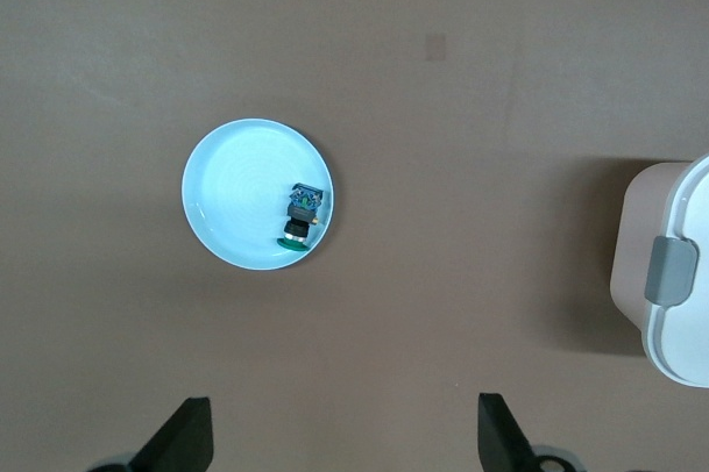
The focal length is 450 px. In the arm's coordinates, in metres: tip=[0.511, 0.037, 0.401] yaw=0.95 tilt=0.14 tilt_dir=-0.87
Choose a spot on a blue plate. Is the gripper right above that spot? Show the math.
Blue plate: pixel (233, 199)
Going straight down, the gripper lands at: (378, 211)
Error right in the picture ≈ -0.180 m
Error up in the picture ≈ 0.019 m
Picture right, in the arm's axes = (cos(yaw), sin(yaw)) = (cos(0.95), sin(0.95)) = (0.582, 0.813)
Picture up, in the arm's axes = (-sin(yaw), cos(yaw)) = (-0.813, 0.582)
Move = error right · picture right + error up · picture up = -0.180 · (0.582, 0.813) + 0.019 · (-0.813, 0.582) = (-0.120, -0.135) m
New position = tip + move = (0.511, 0.037) + (-0.120, -0.135) = (0.391, -0.098) m
Length of the move = √((-0.120)² + (-0.135)²) = 0.181 m
Lined up (within 0.02 m)? 0.181 ≥ 0.02, so no
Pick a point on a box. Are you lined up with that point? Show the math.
Box: pixel (699, 286)
Going straight down, the gripper lands at: (378, 211)
Error right in the picture ≈ 0.296 m
Error up in the picture ≈ -0.048 m
Picture right, in the arm's axes = (cos(yaw), sin(yaw)) = (cos(0.95), sin(0.95)) = (0.582, 0.813)
Picture up, in the arm's axes = (-sin(yaw), cos(yaw)) = (-0.813, 0.582)
Move = error right · picture right + error up · picture up = 0.296 · (0.582, 0.813) + (-0.048) · (-0.813, 0.582) = (0.211, 0.213) m
New position = tip + move = (0.511, 0.037) + (0.211, 0.213) = (0.722, 0.250) m
Length of the move = √(0.211² + 0.213²) = 0.300 m
Lined up (within 0.02 m)? 0.300 ≥ 0.02, so no
